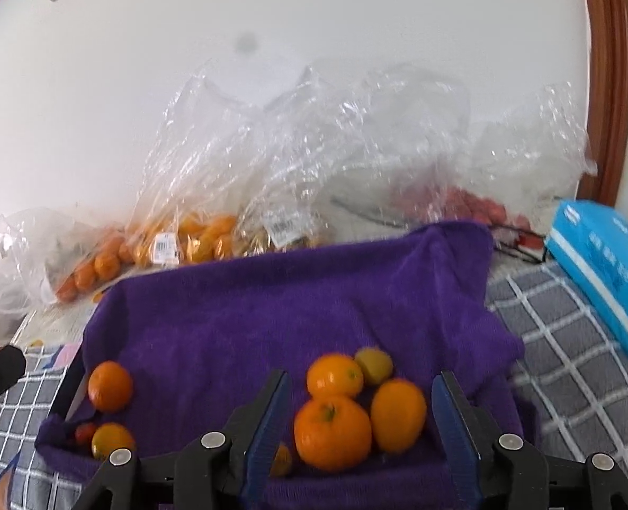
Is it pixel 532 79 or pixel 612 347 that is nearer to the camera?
pixel 612 347

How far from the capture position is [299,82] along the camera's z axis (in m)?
0.369

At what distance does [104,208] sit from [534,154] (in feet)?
2.016

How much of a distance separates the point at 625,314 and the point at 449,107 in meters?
0.212

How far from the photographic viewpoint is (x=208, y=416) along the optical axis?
0.196m

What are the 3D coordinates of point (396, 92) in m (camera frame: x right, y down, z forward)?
(0.056, -0.122, 0.216)

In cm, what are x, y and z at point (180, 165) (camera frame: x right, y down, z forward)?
(-16.1, -11.0, 36.0)

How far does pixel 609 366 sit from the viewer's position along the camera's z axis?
0.148 meters

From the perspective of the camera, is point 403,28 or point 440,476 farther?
point 403,28

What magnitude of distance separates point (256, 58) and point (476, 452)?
17.05 inches

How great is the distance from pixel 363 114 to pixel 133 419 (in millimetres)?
272

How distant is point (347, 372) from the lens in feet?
0.580

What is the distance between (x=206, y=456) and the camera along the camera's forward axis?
66mm

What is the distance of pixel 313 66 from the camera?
36.2cm

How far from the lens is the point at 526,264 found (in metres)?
0.263

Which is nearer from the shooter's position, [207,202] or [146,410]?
[146,410]

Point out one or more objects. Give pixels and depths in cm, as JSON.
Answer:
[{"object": "grey checked cloth", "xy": [621, 411], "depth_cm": 11.9}, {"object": "small yellowish fruit", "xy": [373, 365], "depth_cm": 18.8}, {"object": "oval orange fruit", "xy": [398, 415], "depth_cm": 15.0}, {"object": "purple towel", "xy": [261, 316], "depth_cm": 27.4}]

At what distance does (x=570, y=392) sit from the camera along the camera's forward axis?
0.150 m
